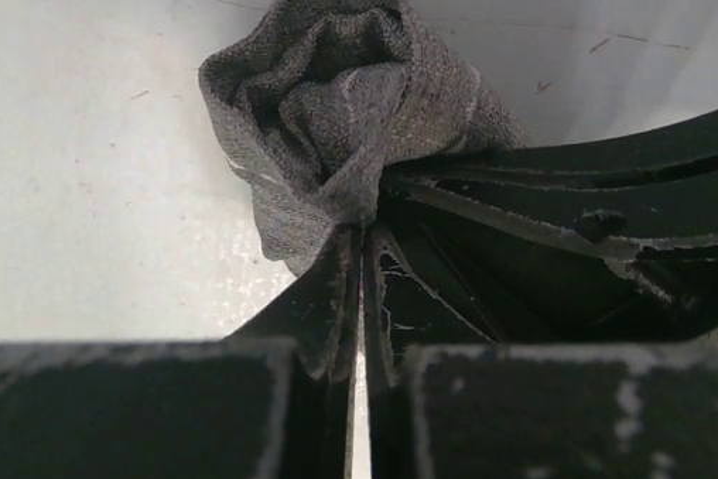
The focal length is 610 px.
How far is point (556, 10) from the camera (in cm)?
16.4
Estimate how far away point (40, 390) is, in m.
0.032
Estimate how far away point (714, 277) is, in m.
0.103
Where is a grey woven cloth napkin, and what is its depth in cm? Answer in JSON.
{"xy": [341, 93], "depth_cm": 13.4}
